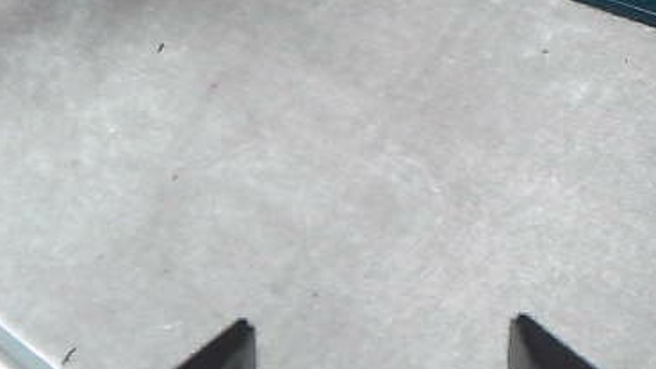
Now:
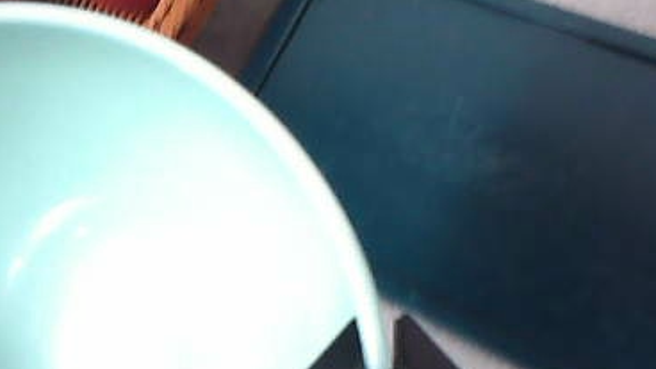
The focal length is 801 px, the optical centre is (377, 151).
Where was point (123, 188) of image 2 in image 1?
out of view
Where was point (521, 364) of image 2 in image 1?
out of view
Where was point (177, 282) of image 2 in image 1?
out of view
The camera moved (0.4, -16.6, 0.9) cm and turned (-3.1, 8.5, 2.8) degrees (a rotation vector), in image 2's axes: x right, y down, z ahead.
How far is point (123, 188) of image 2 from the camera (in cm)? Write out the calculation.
Same point in image 1: out of view, so can't triangulate
Depth ≈ 16.1 cm
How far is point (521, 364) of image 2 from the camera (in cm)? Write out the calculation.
Same point in image 1: out of view, so can't triangulate
Depth ≈ 33.1 cm
